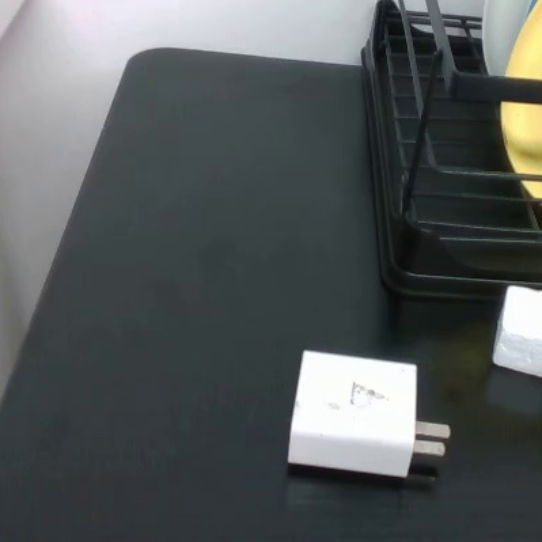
1. To move the white charger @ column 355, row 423 toward the middle of the image, do I slide it left or right?
Options: left | right
left
2. If a laser dot intended for the white cube @ column 533, row 334 fell on the white charger, would the dot be off to the left or right of where it should be?
Options: left | right
left
3. In an upside-down mirrored copy of this picture, flipped only top to bottom, which half holds the white cube @ column 533, row 334: right or left?
Options: left | right
right
